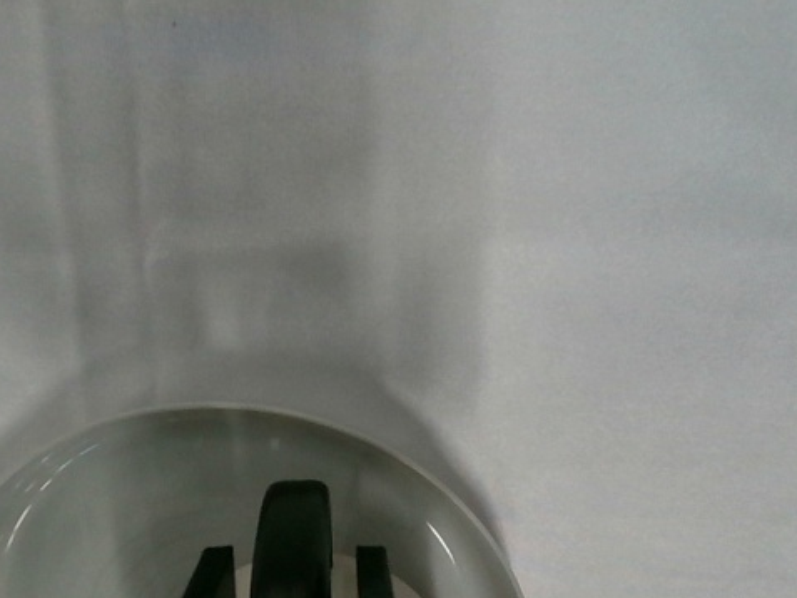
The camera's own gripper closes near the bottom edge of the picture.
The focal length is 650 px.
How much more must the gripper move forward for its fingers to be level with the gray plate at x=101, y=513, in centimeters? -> 3.5 cm ahead.
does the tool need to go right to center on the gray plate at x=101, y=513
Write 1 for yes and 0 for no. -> 0
